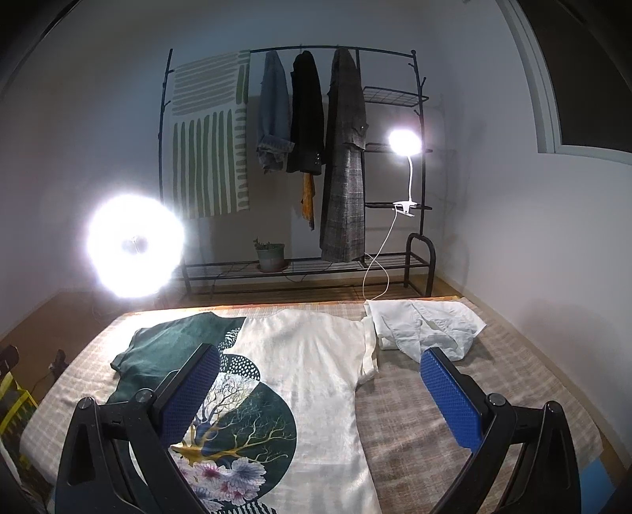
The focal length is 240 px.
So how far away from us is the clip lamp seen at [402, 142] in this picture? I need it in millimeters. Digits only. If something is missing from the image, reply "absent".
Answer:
848
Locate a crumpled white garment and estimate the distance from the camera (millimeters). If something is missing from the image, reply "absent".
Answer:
[426, 328], 504 millimeters
